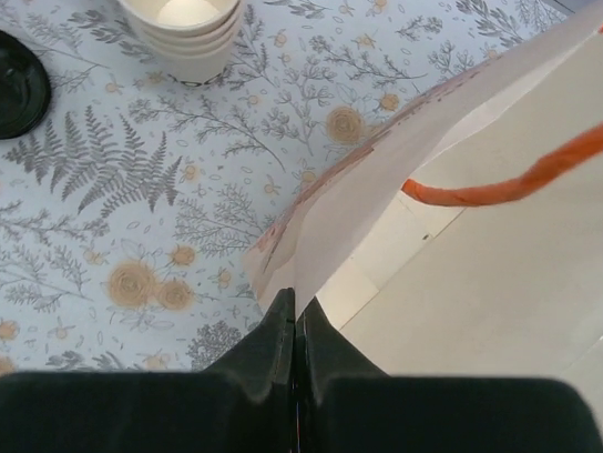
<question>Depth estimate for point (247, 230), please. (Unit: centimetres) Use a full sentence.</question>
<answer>The depth of point (247, 230) is 43.4 centimetres.</answer>
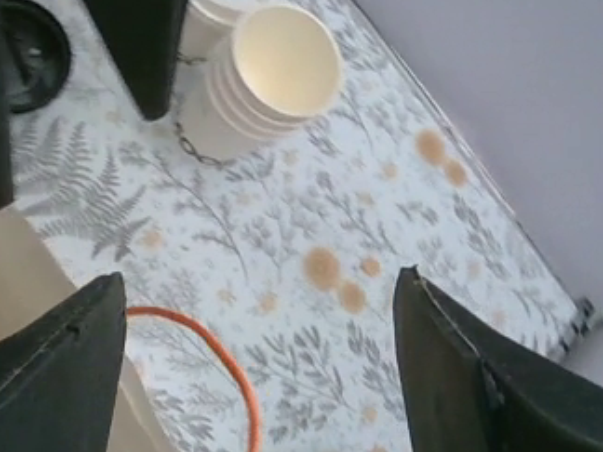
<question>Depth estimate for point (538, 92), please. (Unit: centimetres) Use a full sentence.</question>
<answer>The depth of point (538, 92) is 73.3 centimetres.</answer>
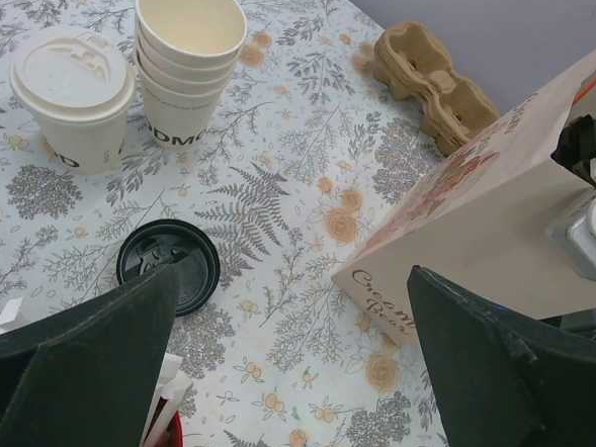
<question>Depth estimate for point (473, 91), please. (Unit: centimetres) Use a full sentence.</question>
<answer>The depth of point (473, 91) is 58.0 centimetres.</answer>
